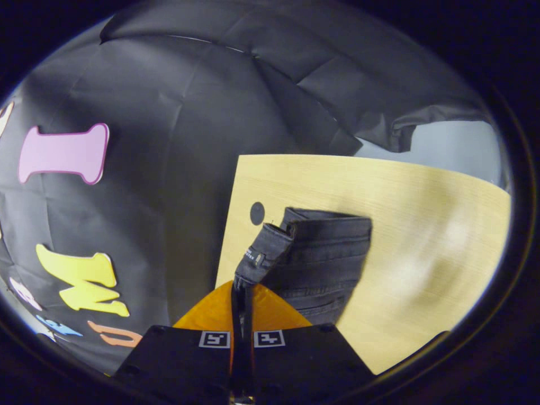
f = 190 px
Operator: When you look at this picture and think about how far things are from the camera, which would you say is nearer, the spot at (85, 219) or the spot at (230, 81)?
Robot: the spot at (85, 219)
Operator: Range to the spot at (189, 302)?
Robot: 0.539 m
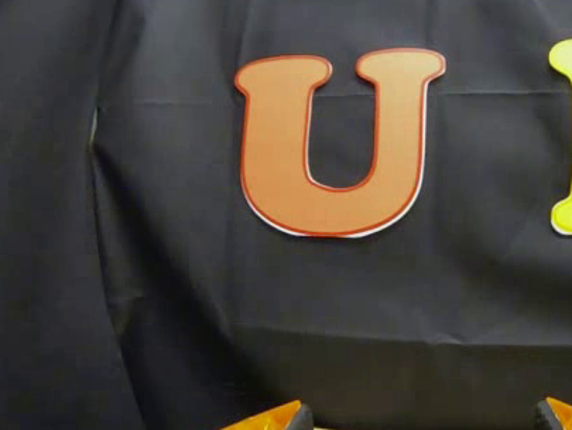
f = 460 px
Operator: When you look at this picture and think about how far things are from the camera, which would you say is nearer, the spot at (432, 381) or the spot at (115, 75)?
Robot: the spot at (432, 381)
Operator: Range to the spot at (550, 45)?
Robot: 0.475 m
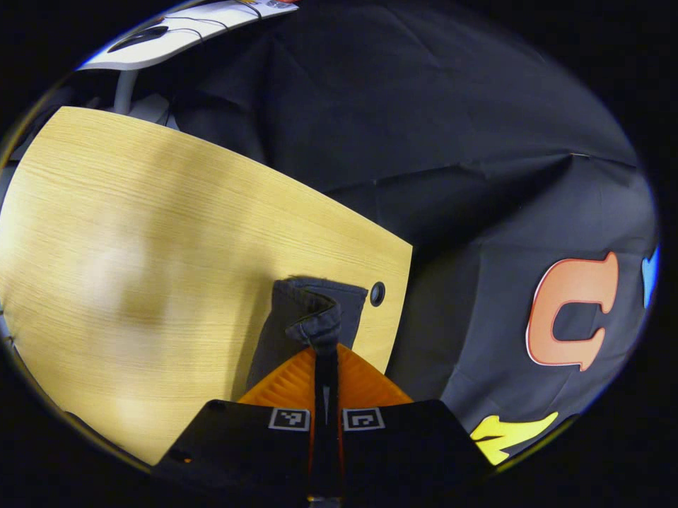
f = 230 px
Operator: When you look at this picture and think about how far things are from the camera, which would you say is nearer, the spot at (256, 256) or the spot at (194, 250)?
Robot: the spot at (194, 250)
Operator: Range to the spot at (418, 126)?
Robot: 0.427 m
